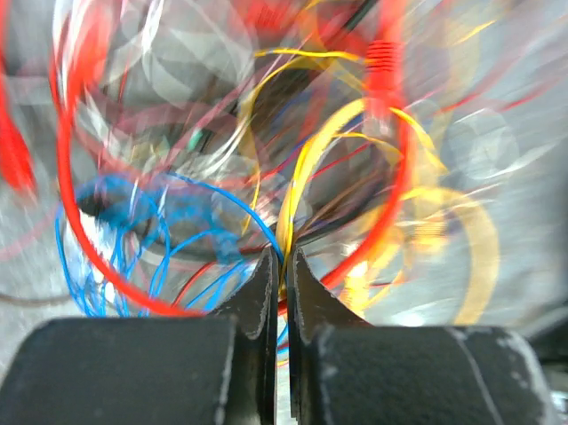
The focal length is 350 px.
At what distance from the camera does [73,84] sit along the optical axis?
202mm

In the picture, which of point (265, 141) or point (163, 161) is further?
point (265, 141)

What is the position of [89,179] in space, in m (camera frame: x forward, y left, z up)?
(0.213, 0.119, 0.020)

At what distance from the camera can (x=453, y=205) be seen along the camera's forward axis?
1.038ft

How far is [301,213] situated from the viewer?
26.0 cm

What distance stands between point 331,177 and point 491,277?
207 millimetres

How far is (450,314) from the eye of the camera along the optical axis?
1.078 ft

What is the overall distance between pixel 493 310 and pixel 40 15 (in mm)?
439

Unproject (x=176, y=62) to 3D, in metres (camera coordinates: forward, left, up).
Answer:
(0.225, 0.070, 0.097)

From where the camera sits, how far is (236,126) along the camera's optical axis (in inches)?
9.13

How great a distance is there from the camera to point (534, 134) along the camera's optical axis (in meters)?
0.342

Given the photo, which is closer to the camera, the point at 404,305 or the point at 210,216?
the point at 210,216

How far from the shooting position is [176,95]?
22.5 centimetres

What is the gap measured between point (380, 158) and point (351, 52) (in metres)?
0.082

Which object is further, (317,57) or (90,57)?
(317,57)

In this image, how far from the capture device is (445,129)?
30.5 cm

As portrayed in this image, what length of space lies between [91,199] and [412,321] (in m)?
0.279

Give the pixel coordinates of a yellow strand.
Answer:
(298, 185)
